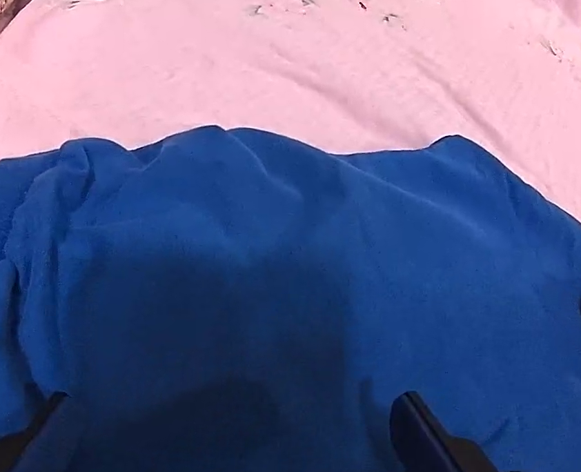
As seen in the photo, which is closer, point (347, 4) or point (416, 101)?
point (416, 101)

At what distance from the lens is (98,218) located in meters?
0.133

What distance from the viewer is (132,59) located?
248mm

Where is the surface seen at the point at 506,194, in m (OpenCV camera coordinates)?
(0.121, -0.025, 0.214)

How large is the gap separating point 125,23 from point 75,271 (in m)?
0.231

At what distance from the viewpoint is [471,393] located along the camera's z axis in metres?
0.149

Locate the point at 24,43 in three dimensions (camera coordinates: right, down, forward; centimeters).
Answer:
(-18.6, -14.8, 24.2)

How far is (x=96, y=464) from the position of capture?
9.8cm

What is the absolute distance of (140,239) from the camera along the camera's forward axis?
0.132 metres

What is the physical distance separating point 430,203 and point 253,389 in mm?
116

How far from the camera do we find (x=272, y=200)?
155 millimetres

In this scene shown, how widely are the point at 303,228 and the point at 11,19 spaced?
1.039 ft

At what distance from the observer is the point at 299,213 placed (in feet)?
0.516

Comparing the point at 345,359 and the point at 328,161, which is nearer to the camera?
the point at 345,359

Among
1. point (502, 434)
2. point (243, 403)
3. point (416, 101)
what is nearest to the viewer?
point (243, 403)

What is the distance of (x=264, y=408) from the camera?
12.1 centimetres

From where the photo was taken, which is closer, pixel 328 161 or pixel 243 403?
pixel 243 403

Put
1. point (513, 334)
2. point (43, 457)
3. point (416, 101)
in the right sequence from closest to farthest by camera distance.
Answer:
1. point (43, 457)
2. point (513, 334)
3. point (416, 101)

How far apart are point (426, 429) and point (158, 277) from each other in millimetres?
90

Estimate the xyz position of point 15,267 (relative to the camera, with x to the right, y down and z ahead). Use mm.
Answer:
(-84, 8, 111)

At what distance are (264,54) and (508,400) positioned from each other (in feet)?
0.814

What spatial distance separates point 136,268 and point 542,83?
1.333 ft

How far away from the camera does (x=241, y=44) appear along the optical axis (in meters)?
0.273
